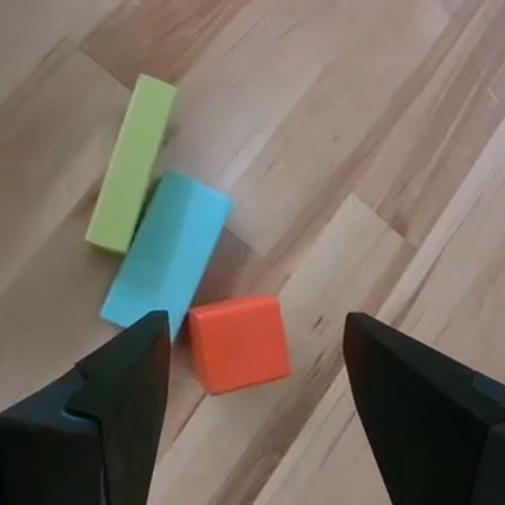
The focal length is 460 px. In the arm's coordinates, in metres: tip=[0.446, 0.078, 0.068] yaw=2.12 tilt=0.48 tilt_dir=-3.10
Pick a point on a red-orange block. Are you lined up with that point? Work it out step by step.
Red-orange block: pixel (234, 327)
Going straight down, the gripper lands at: (220, 321)
Offset right in the picture ≈ 0.005 m
Offset up in the picture ≈ -0.002 m
Picture right, in the arm's axes = (cos(yaw), sin(yaw)) = (cos(2.12), sin(2.12)) = (-0.522, 0.853)
Picture up, in the arm's axes = (-sin(yaw), cos(yaw)) = (-0.853, -0.522)
Move = offset right × picture right + offset up × picture up = 0.005 × (-0.522, 0.853) + (-0.002) × (-0.853, -0.522) = (-0.001, 0.005) m
New position = tip + move = (0.446, 0.078) + (-0.001, 0.005) = (0.445, 0.083) m
Distance to move = √((-0.001)² + 0.005²) = 0.005 m
Lined up (within 0.02 m)? 0.005 < 0.02, so yes
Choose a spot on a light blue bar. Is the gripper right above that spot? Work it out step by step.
Light blue bar: pixel (178, 232)
Going straight down, the gripper lands at: (220, 321)
Offset right in the picture ≈ -0.013 m
Offset up in the picture ≈ 0.033 m
Picture right, in the arm's axes = (cos(yaw), sin(yaw)) = (cos(2.12), sin(2.12)) = (-0.522, 0.853)
Picture up, in the arm's axes = (-sin(yaw), cos(yaw)) = (-0.853, -0.522)
Move = offset right × picture right + offset up × picture up = -0.013 × (-0.522, 0.853) + 0.033 × (-0.853, -0.522) = (-0.021, -0.028) m
New position = tip + move = (0.446, 0.078) + (-0.021, -0.028) = (0.425, 0.050) m
Distance to move = √((-0.021)² + (-0.028)²) = 0.035 m
Lined up (within 0.02 m)? 0.035 ≥ 0.02, so no
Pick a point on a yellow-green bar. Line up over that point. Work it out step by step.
Yellow-green bar: pixel (126, 183)
Going straight down, the gripper lands at: (220, 321)
Offset right in the picture ≈ -0.033 m
Offset up in the picture ≈ 0.047 m
Picture right, in the arm's axes = (cos(yaw), sin(yaw)) = (cos(2.12), sin(2.12)) = (-0.522, 0.853)
Picture up, in the arm's axes = (-sin(yaw), cos(yaw)) = (-0.853, -0.522)
Move = offset right × picture right + offset up × picture up = -0.033 × (-0.522, 0.853) + 0.047 × (-0.853, -0.522) = (-0.023, -0.053) m
New position = tip + move = (0.446, 0.078) + (-0.023, -0.053) = (0.423, 0.025) m
Distance to move = √((-0.023)² + (-0.053)²) = 0.058 m
Lined up before the move (within 0.02 m)? 0.058 ≥ 0.02, so no
